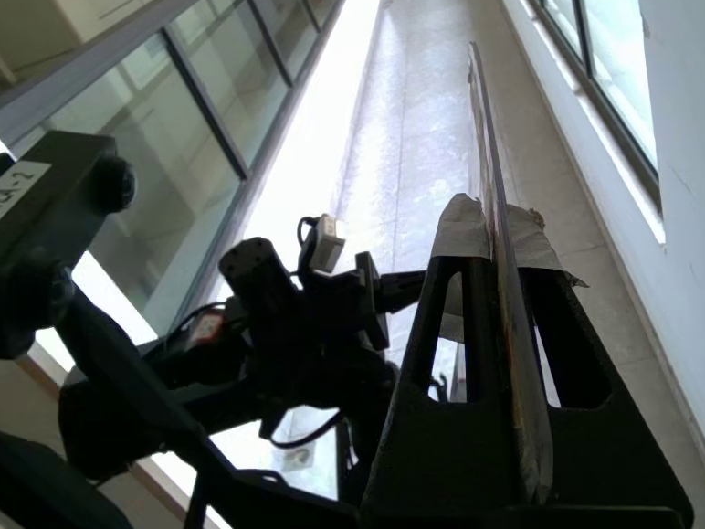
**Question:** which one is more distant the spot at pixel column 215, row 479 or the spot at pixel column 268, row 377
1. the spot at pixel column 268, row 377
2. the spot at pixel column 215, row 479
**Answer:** 1.

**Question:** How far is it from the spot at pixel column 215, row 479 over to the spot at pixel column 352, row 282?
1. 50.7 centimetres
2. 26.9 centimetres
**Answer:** 2.

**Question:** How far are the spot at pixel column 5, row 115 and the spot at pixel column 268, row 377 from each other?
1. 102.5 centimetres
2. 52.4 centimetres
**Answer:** 1.

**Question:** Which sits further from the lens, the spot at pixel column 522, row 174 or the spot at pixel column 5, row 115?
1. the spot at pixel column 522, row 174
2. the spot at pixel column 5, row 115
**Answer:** 1.

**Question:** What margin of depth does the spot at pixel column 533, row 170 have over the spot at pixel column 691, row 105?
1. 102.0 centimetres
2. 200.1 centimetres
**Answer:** 2.

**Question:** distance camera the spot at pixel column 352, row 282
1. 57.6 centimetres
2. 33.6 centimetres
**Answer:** 1.

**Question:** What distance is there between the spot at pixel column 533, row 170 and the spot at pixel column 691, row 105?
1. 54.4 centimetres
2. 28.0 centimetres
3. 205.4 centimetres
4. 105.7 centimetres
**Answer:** 3.

